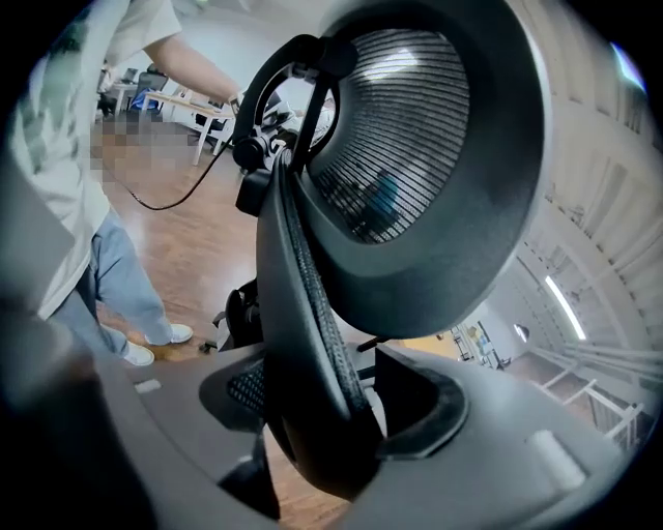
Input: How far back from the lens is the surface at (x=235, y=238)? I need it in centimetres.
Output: About 136.4 cm.
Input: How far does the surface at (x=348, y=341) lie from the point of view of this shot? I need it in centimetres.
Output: About 150.7 cm.
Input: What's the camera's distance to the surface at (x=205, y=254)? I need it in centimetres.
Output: About 105.5 cm.
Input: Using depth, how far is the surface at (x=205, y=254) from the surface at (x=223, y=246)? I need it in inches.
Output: About 7.2 in.
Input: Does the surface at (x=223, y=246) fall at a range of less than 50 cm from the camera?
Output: No.
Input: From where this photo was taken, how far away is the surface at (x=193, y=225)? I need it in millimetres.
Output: About 1096 mm.
